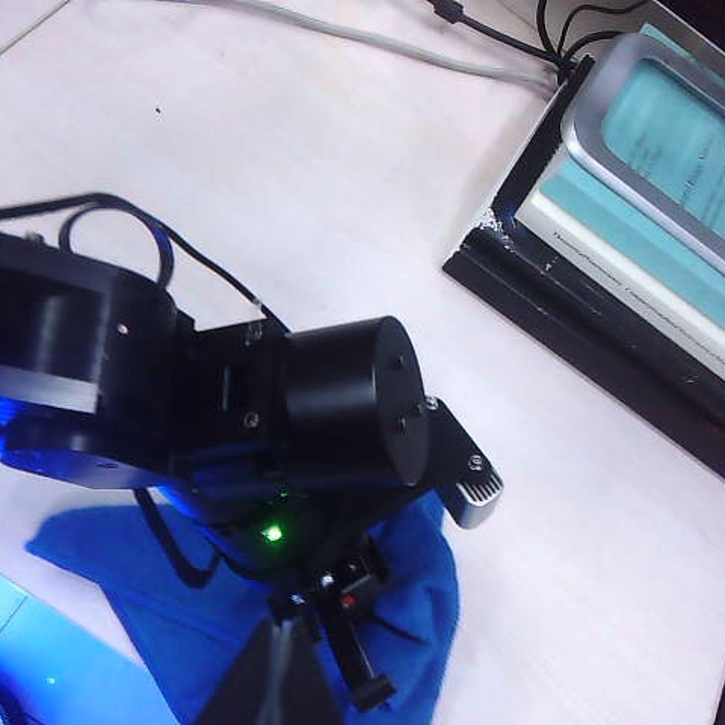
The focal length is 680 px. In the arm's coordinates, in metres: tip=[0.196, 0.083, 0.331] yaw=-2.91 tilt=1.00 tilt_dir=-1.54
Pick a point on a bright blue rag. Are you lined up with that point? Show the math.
Bright blue rag: pixel (189, 633)
Going straight down, the gripper lands at: (154, 653)
Error right in the image ≈ 0.017 m
Error up in the image ≈ 0.010 m
Image right, in the arm's axes = (cos(yaw), sin(yaw)) = (cos(-2.91), sin(-2.91)) = (-0.973, -0.230)
Image up, in the arm's axes = (-sin(yaw), cos(yaw)) = (0.230, -0.973)
Move = error right * image right + error up * image up = 0.017 * (-0.973, -0.230) + 0.010 * (0.230, -0.973) = (-0.014, -0.014) m
Goal = tip + move = (0.196, 0.083) + (-0.014, -0.014) = (0.182, 0.069) m
Distance to move = sqrt((-0.014)^2 + (-0.014)^2) = 0.01980 m
Lined up (within 0.02 m)? 0.01980 < 0.02, so yes
